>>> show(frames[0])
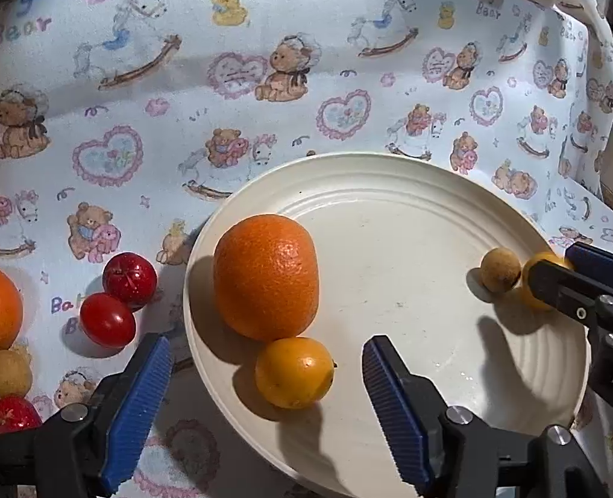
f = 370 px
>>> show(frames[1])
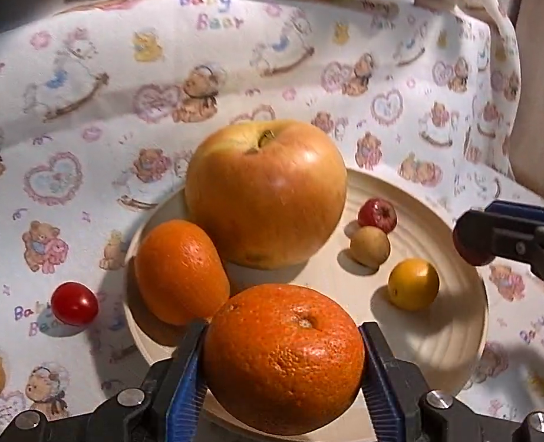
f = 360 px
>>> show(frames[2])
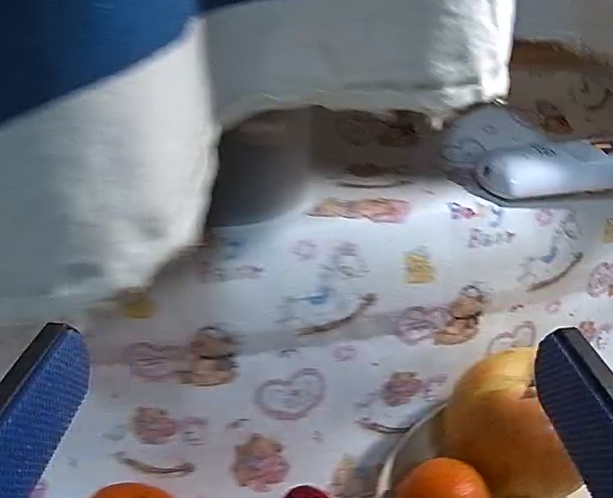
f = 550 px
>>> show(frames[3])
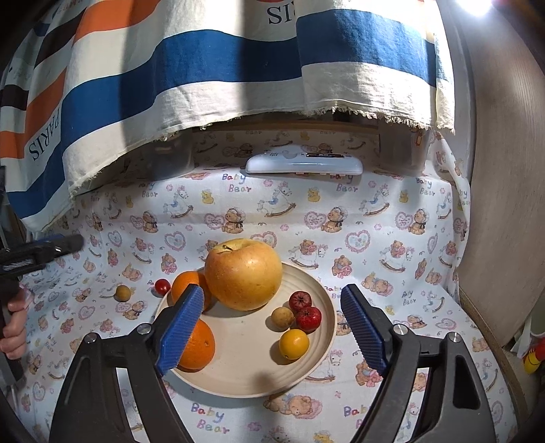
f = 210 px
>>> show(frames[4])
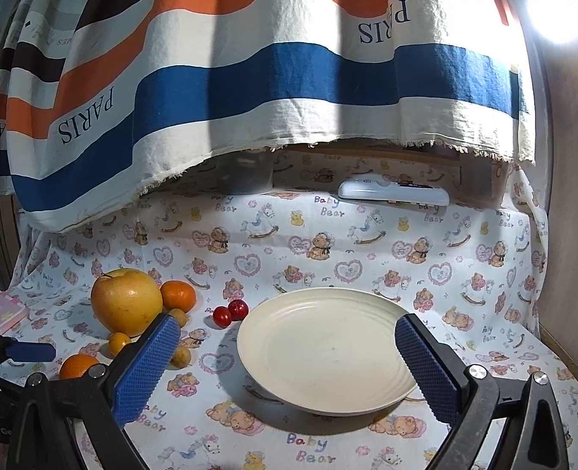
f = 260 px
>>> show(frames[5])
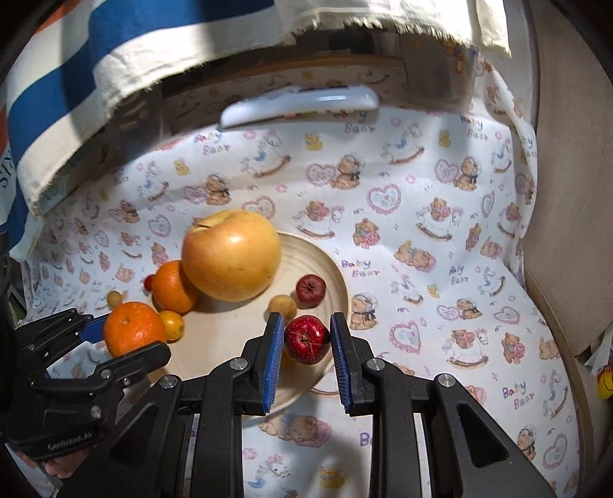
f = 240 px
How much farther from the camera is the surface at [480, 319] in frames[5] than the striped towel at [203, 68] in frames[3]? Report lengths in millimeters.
30
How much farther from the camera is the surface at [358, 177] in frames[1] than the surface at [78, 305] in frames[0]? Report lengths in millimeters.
92
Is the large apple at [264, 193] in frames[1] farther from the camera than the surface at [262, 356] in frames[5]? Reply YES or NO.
YES
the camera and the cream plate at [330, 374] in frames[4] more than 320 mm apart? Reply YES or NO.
NO
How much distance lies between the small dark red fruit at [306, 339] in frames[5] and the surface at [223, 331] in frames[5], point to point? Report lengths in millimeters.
104
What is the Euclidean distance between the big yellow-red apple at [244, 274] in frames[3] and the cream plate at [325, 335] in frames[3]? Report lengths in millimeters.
101
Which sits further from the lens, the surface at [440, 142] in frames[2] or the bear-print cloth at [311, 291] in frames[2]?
surface at [440, 142] in frames[2]
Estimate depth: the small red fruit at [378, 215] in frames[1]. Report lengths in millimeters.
219
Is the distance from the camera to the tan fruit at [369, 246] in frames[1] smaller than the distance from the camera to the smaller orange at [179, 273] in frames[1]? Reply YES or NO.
NO
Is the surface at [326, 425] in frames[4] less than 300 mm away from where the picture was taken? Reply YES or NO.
YES
